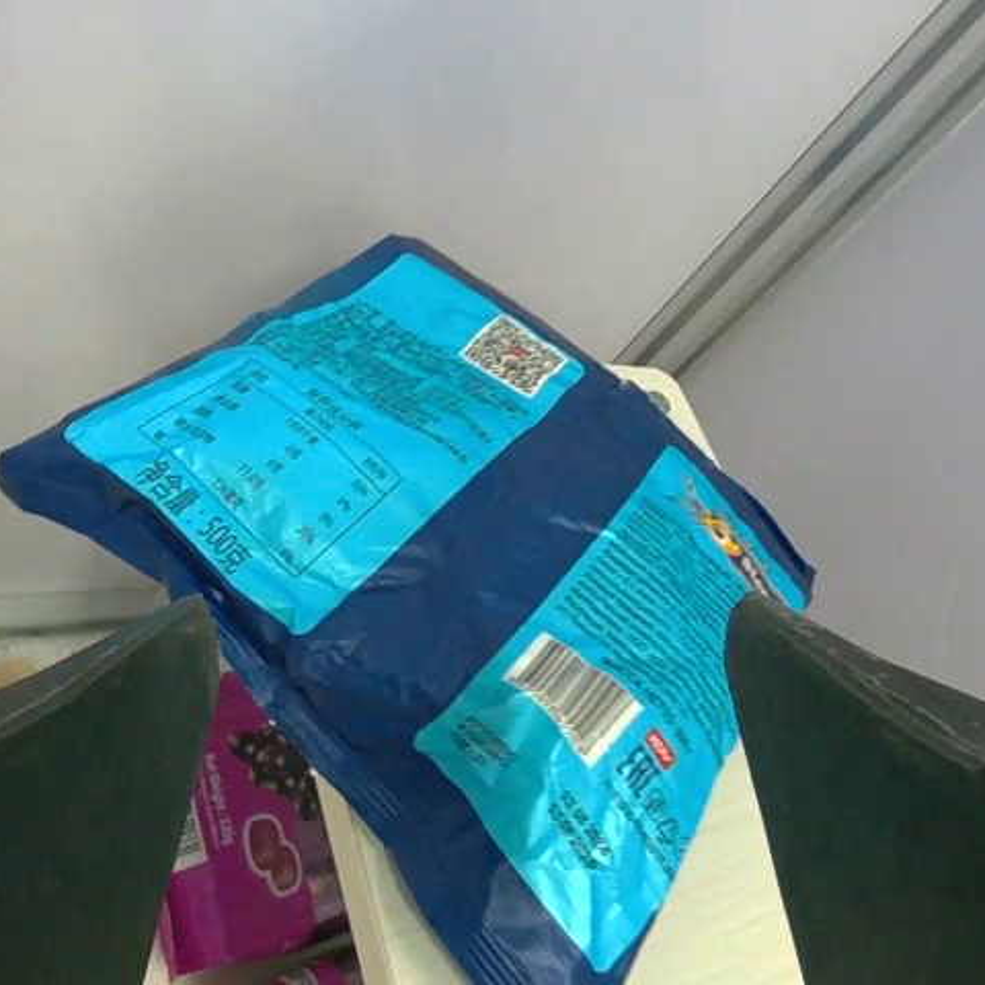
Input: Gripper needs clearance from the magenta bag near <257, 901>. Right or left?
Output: right
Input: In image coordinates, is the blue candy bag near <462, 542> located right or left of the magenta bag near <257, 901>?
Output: right
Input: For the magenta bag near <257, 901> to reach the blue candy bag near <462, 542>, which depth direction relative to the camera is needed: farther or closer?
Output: closer
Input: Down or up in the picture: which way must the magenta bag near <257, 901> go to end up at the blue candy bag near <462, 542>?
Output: up
